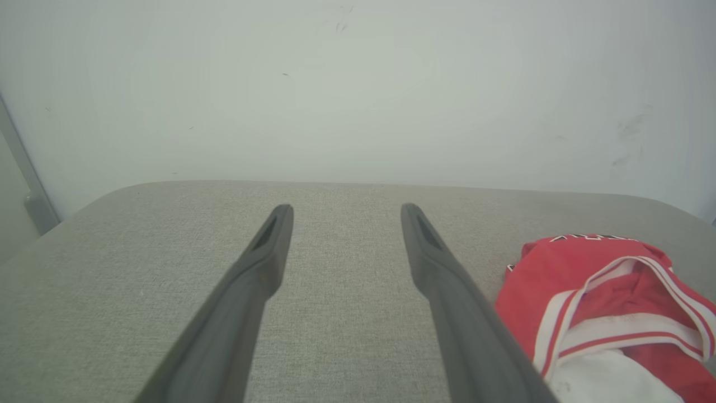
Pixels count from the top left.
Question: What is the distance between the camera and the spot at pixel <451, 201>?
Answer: 0.445 metres

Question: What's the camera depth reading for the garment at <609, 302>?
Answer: 0.202 metres

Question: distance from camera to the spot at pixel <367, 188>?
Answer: 0.476 metres

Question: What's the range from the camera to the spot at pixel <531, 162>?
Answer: 0.681 metres

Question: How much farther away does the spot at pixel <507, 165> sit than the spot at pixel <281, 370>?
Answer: 0.482 metres

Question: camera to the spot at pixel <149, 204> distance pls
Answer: 0.391 metres

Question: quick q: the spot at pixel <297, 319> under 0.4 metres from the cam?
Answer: Yes

